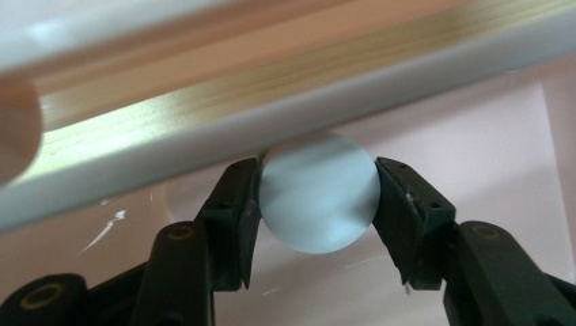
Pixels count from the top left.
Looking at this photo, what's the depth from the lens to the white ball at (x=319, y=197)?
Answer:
9.2 cm
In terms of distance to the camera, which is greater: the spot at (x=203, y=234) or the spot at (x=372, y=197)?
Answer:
The spot at (x=372, y=197)
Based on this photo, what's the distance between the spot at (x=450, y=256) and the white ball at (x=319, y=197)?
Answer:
3.8 cm
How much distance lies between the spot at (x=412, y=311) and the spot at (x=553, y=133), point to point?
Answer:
12.2 cm
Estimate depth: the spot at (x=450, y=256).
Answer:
7.1 cm
